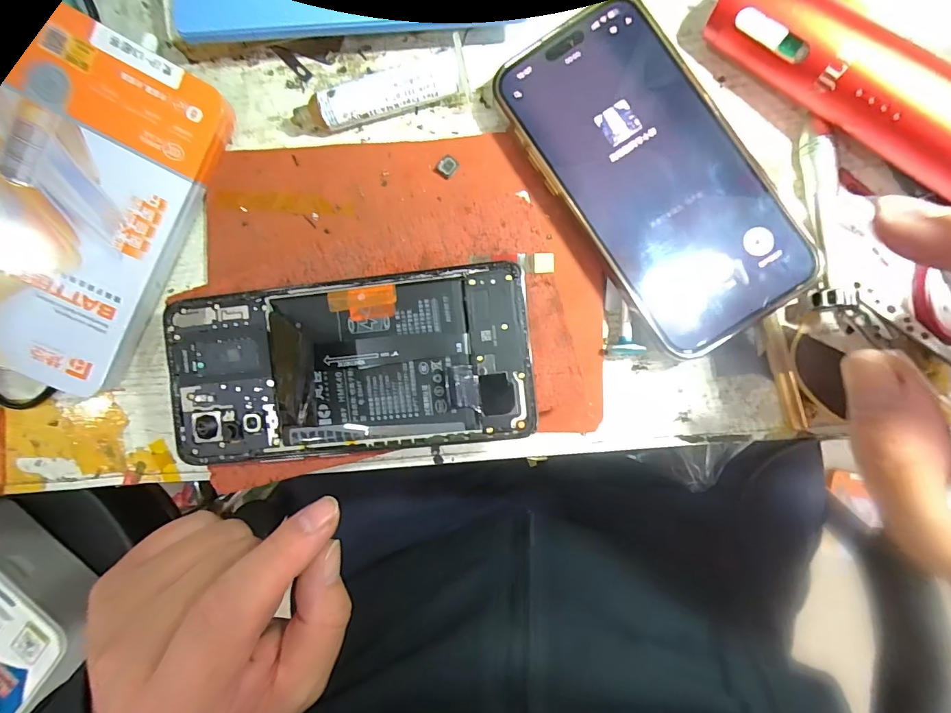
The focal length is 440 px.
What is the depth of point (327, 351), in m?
0.186
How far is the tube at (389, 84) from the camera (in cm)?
21.4
